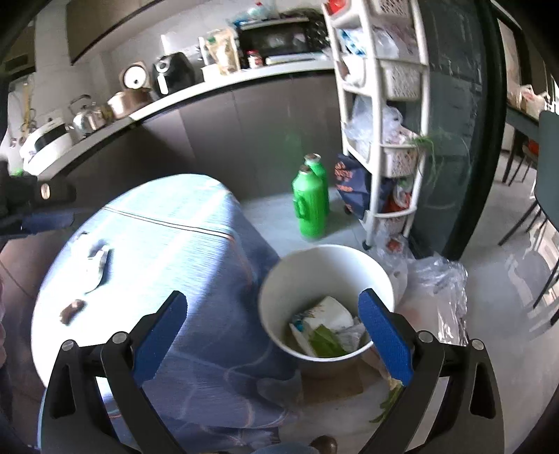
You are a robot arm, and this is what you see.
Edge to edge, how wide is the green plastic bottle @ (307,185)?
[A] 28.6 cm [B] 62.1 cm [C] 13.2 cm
C
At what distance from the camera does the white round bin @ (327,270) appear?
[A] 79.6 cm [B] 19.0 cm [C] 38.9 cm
C
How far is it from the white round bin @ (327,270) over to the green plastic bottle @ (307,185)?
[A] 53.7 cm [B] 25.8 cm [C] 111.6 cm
A
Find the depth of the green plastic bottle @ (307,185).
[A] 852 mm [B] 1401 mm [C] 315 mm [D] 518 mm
A
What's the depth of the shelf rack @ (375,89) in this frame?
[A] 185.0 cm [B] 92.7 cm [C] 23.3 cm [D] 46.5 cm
D
